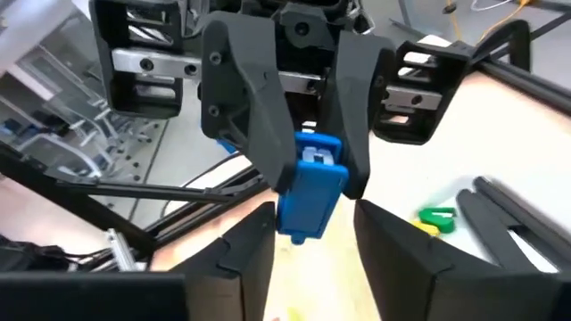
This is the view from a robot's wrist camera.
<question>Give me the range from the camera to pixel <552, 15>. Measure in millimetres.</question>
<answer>About 1640 millimetres</answer>
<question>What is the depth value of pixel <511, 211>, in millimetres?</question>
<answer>About 270 millimetres</answer>
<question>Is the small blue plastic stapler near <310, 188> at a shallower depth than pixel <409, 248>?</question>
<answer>No</answer>
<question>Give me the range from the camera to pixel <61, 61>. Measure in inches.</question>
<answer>About 144.1 inches</answer>
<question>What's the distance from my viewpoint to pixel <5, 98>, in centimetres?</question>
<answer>About 336.8 centimetres</answer>
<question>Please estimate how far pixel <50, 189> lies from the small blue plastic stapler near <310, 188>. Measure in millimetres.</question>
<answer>About 568 millimetres</answer>
